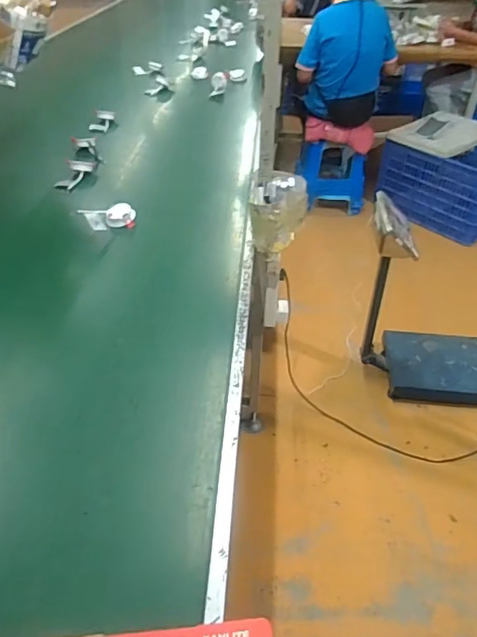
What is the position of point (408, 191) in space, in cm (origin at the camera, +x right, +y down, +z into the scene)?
(89.1, -66.7, 260.8)

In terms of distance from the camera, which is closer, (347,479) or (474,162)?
(347,479)

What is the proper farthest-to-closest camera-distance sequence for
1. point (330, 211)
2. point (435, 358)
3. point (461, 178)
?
point (330, 211) → point (461, 178) → point (435, 358)

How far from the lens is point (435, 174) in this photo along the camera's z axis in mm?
2509

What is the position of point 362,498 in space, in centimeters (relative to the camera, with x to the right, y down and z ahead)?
(36.2, 52.5, 144.9)

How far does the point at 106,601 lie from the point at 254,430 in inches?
42.02

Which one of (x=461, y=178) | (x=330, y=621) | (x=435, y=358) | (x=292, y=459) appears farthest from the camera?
(x=461, y=178)

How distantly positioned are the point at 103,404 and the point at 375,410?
1111mm

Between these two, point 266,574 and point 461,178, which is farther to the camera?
point 461,178

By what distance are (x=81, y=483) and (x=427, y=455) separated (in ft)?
3.921

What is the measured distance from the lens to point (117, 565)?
628 mm

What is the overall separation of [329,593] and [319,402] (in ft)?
1.964

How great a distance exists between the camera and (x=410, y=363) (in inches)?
69.12

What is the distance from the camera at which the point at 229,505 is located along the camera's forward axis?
66.2 cm

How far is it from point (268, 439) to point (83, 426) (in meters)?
0.922

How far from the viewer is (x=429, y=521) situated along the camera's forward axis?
4.554 ft

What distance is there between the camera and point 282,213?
1080 millimetres

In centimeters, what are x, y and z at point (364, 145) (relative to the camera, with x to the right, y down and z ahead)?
(63.3, -87.3, 250.5)

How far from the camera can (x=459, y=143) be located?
8.001 ft

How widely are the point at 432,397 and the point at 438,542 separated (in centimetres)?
49.3

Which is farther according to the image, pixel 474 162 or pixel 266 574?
pixel 474 162

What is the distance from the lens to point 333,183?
2.739 meters

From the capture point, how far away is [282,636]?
3.889 feet
